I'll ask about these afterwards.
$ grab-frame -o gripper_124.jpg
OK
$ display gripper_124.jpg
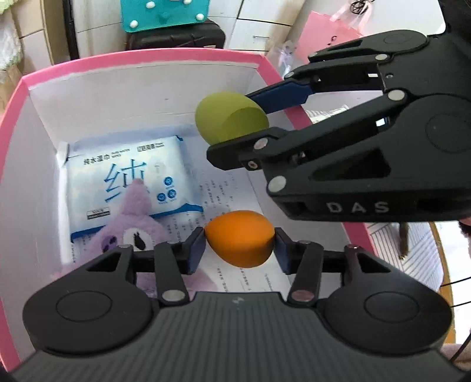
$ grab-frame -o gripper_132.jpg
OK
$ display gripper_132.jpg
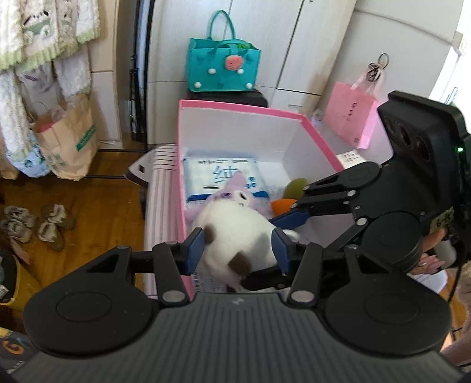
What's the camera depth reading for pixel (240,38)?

34.7 inches

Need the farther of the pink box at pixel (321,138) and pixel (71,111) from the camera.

pixel (71,111)

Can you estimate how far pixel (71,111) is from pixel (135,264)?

38.5 inches

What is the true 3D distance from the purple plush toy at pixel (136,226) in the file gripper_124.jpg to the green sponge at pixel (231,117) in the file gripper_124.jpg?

3.9 inches

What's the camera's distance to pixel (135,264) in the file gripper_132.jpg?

3.6 inches

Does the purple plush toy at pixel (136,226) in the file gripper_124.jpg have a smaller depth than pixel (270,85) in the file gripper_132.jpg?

yep

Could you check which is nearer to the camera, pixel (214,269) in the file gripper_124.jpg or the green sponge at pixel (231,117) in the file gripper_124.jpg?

the green sponge at pixel (231,117) in the file gripper_124.jpg

